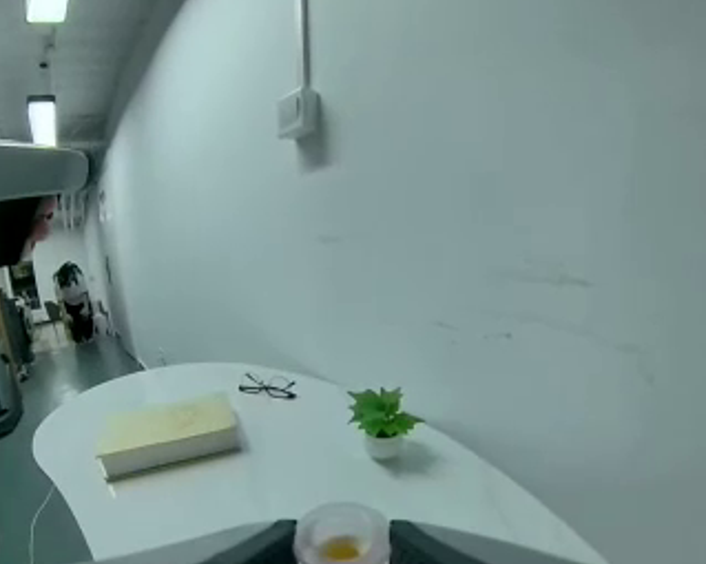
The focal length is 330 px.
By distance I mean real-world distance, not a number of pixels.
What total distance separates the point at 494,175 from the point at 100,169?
4443mm

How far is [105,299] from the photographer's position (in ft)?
12.45

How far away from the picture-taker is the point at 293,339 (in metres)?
0.83

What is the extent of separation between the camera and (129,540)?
0.26m

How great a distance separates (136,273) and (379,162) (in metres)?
2.32

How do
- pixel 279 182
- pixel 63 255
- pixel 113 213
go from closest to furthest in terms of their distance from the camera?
pixel 279 182
pixel 113 213
pixel 63 255

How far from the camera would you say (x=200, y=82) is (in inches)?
43.06

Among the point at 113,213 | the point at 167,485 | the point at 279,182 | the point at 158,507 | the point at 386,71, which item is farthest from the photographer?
the point at 113,213

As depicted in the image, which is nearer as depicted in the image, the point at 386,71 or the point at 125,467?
the point at 125,467

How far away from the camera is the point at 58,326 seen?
387.7cm

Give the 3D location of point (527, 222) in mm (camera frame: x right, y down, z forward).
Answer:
(226, -84, 416)

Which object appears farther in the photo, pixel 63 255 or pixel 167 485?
pixel 63 255

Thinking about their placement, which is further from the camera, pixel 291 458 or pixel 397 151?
pixel 397 151

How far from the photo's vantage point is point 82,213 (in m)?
4.26

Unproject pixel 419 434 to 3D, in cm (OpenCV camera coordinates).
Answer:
(10.8, 23.7, 48.3)

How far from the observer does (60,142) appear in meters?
2.86

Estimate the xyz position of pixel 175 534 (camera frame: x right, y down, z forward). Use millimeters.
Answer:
(-206, 281, 282)

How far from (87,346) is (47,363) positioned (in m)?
0.71

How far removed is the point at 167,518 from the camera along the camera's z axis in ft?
1.00

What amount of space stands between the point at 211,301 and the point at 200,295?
0.12m

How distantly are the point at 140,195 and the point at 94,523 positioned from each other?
204.2 centimetres

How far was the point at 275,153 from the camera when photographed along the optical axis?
0.80 metres

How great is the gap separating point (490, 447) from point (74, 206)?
588.0 centimetres
